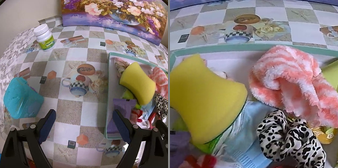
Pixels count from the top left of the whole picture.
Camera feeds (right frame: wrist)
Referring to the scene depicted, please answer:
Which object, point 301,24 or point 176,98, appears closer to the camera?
point 176,98

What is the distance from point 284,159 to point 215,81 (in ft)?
0.394

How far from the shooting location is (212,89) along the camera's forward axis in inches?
6.74

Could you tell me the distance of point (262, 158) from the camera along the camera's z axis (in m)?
0.167

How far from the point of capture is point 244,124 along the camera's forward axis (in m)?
0.186

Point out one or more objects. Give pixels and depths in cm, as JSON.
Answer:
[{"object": "sponge", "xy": [202, 106], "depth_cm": 16.3}]

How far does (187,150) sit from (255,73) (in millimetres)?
114

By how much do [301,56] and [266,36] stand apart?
11.7 centimetres

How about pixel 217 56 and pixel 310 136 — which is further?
pixel 217 56

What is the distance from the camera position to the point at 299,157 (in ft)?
0.444

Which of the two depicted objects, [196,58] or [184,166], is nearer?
[184,166]

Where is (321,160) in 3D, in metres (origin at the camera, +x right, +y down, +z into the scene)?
(0.064, 0.069, 0.134)

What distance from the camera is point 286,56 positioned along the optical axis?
171 millimetres

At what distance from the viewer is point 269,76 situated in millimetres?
152

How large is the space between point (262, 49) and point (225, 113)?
13.4 cm

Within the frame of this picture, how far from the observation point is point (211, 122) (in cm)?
15.5

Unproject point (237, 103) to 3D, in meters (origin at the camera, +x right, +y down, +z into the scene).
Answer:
(-0.017, 0.019, 0.167)

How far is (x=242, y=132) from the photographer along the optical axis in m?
0.184
